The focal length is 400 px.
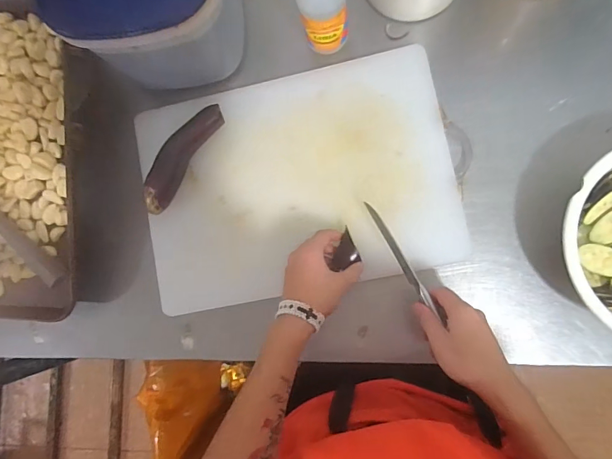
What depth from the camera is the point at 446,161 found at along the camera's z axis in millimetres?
549

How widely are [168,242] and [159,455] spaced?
0.50 meters

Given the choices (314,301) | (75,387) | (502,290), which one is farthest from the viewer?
(75,387)

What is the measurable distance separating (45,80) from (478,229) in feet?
2.10

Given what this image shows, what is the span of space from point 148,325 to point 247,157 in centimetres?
27.8

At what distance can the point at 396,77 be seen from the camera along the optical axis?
0.56 meters

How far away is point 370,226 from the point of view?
0.56 metres

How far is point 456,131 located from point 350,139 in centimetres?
14.8

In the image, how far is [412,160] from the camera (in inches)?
21.93

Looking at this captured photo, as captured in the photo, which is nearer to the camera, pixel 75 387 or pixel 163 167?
pixel 163 167

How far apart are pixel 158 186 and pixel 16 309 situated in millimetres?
278

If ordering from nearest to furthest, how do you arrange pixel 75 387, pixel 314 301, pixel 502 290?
pixel 314 301
pixel 502 290
pixel 75 387

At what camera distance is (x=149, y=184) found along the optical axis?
1.804ft

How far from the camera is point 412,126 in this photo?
55.3cm

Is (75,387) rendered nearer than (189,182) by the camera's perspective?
No

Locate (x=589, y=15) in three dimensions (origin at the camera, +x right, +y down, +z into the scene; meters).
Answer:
(0.400, -0.302, 0.565)

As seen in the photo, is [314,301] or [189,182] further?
[189,182]

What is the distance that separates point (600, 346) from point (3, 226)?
82.7cm

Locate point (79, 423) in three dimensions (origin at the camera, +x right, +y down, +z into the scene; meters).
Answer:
(-0.808, 0.691, 1.432)

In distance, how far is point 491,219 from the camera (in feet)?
1.82

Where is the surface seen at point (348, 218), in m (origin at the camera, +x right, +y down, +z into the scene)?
(0.059, -0.015, 0.560)

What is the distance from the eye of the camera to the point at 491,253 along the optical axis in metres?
0.55

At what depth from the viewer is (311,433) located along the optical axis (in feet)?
1.45
